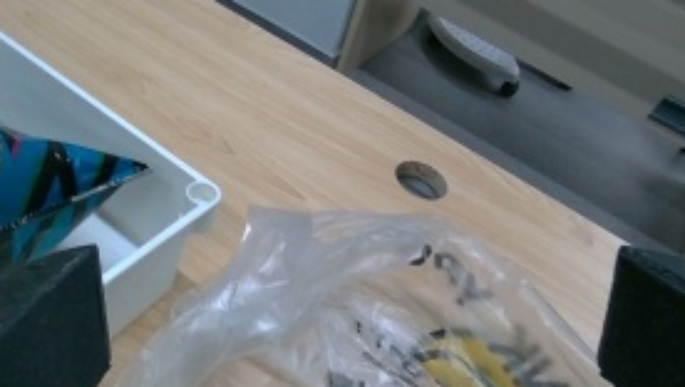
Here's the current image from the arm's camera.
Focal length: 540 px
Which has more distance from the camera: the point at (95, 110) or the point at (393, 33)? The point at (393, 33) is farther.
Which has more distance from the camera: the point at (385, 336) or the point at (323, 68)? The point at (323, 68) is farther.
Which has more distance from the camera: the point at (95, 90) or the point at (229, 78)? The point at (229, 78) is farther.
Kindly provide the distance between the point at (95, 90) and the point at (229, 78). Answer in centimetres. Looks like 12.2 cm.
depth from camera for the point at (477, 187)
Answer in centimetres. About 50.5 cm from the camera.
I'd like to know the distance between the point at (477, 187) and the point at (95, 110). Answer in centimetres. They're about 33.3 cm apart.
